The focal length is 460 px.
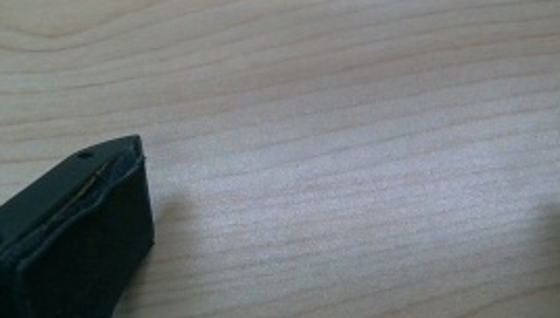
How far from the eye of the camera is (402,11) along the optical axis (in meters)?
0.123

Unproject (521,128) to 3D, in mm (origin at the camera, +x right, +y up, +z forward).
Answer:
(60, 7, 107)

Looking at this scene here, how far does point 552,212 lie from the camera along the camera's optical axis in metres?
0.098

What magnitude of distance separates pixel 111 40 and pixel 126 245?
69mm

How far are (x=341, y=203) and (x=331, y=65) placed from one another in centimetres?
3.8

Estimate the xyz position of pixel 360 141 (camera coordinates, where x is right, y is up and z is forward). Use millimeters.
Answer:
(20, 4, 110)

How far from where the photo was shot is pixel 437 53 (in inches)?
4.61

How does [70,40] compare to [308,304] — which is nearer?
[308,304]

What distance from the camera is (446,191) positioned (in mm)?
103

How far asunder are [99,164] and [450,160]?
0.248 feet

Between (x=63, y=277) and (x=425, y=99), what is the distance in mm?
87

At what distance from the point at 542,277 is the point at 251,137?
2.88 inches

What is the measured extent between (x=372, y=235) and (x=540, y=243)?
3.7 centimetres

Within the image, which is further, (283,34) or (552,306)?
(283,34)

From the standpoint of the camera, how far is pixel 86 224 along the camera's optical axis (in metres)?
0.071

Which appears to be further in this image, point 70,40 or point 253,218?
point 70,40

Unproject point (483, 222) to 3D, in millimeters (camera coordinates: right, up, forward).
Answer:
(46, -14, 99)

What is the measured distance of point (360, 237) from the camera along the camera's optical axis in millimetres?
101

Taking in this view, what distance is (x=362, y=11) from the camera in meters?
0.125

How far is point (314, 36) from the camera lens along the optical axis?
0.123 m

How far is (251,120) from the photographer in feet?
0.376
